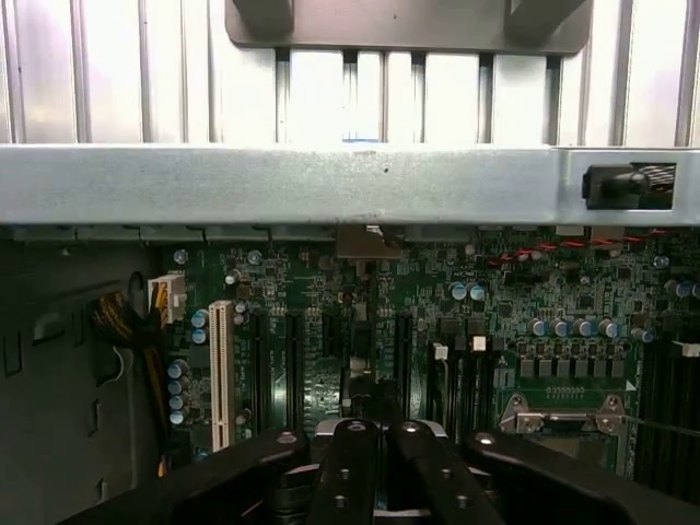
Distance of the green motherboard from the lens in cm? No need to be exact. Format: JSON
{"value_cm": 24}
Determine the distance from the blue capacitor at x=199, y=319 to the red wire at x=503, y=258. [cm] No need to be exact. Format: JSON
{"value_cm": 16}
